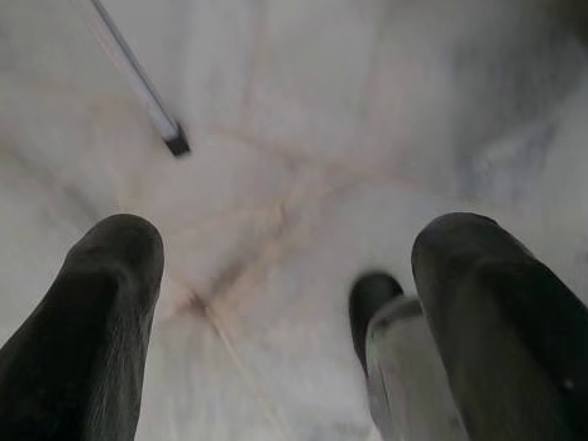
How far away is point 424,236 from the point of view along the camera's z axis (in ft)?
0.336

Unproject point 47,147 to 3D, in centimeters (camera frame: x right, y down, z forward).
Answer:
(-30.5, -9.1, 60.6)

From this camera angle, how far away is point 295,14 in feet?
1.989

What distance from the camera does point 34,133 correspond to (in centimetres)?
60.6

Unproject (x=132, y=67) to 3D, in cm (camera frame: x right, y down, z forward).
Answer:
(-18.3, -17.3, 56.1)

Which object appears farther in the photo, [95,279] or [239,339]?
[239,339]

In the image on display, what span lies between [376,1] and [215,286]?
385 mm

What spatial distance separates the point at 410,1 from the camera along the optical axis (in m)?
0.603

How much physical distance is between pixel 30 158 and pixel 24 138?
27 millimetres

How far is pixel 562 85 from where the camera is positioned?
1.964ft

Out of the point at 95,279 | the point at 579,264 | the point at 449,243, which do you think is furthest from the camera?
the point at 579,264

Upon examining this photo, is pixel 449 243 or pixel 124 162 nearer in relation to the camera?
pixel 449 243

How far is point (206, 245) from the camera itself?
24.04 inches

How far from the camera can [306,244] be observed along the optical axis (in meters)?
0.602

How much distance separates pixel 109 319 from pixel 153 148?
566 millimetres

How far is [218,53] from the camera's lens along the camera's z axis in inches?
23.88

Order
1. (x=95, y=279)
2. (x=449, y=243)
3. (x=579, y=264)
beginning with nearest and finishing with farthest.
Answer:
(x=95, y=279) → (x=449, y=243) → (x=579, y=264)

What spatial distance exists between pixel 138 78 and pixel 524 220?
46.6cm

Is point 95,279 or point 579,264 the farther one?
point 579,264

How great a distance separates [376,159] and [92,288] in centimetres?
55.7

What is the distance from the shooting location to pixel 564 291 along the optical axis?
0.242 ft

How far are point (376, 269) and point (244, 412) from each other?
0.757 feet

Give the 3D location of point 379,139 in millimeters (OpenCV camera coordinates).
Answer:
(100, -95, 606)
